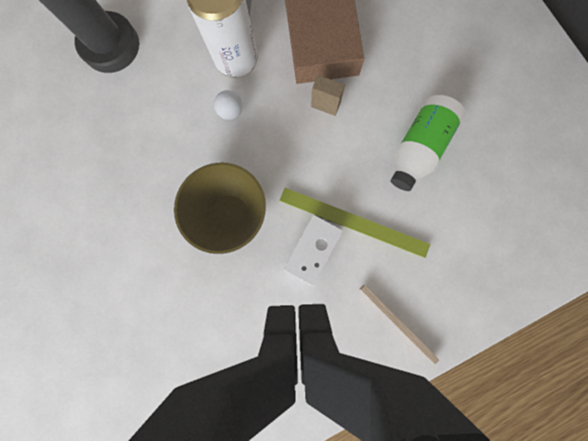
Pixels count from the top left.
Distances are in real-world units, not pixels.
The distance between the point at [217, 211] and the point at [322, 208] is 15 centimetres.
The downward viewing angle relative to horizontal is 83 deg.
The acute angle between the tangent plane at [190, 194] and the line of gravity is 26 deg.
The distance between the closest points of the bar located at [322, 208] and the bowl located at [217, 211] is 3 centimetres.
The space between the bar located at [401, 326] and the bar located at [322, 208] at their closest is 6 centimetres.
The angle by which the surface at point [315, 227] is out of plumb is 90 deg.
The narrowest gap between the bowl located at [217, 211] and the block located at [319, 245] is 5 centimetres.
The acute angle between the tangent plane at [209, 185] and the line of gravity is 30 deg.
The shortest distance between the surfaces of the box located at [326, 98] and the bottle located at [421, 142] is 10 centimetres.
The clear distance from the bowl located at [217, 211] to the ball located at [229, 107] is 8 centimetres.
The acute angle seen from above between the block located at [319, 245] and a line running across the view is 62 deg.
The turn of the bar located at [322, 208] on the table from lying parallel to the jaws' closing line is 24 deg.
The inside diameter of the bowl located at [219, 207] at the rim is 11 centimetres.
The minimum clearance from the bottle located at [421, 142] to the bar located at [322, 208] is 5 centimetres.
